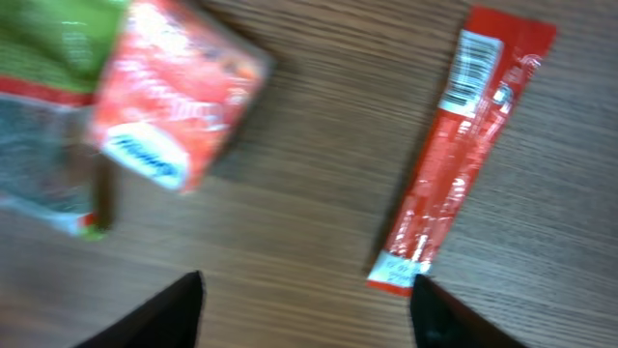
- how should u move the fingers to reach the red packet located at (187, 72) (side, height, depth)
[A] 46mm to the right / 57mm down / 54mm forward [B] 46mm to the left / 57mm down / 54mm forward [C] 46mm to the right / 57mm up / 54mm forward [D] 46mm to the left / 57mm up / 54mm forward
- D
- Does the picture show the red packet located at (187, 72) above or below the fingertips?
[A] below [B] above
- B
